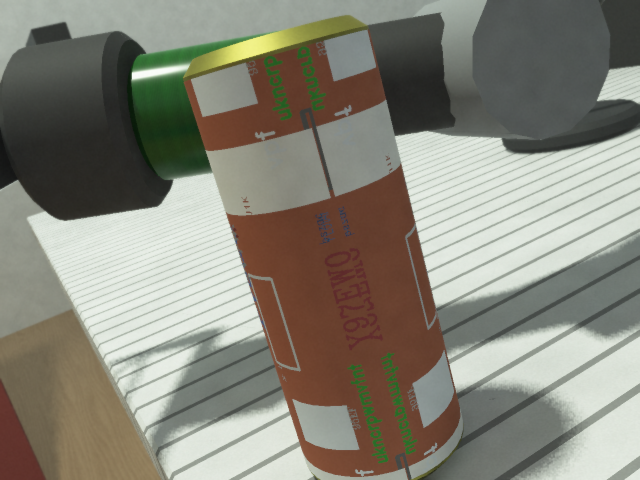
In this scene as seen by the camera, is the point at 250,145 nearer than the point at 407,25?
Yes

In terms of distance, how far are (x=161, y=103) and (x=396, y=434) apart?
0.466ft

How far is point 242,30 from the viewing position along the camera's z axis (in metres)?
3.58

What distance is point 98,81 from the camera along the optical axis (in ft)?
0.75

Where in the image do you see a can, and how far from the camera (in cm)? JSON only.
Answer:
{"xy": [330, 247], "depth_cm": 16.7}

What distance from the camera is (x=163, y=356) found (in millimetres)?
342

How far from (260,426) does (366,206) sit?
0.12 metres

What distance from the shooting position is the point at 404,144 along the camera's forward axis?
2.569 feet

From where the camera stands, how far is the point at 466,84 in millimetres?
221

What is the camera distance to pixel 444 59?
0.23 metres

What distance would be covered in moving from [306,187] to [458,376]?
11.7cm

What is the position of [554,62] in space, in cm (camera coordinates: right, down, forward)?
(8.1, -6.2, 22.4)

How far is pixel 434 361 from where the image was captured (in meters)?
0.19

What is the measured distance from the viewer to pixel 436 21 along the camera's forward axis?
0.776 feet

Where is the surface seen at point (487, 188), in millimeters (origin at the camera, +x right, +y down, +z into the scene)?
(127, -39, 488)

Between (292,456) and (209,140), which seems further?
(292,456)

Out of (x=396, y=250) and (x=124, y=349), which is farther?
(x=124, y=349)

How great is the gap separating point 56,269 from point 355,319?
536mm
